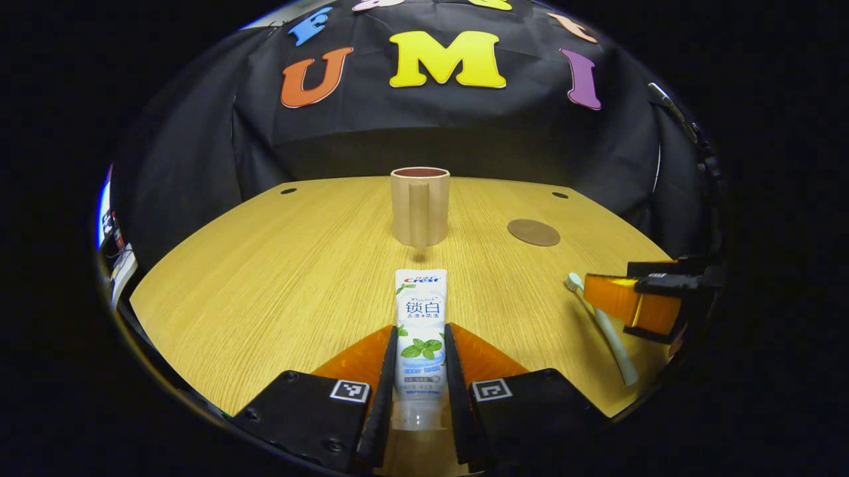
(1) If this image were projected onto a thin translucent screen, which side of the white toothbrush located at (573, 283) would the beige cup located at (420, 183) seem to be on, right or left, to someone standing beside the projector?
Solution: left
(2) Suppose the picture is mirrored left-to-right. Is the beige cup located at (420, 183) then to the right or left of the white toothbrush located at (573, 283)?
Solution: right
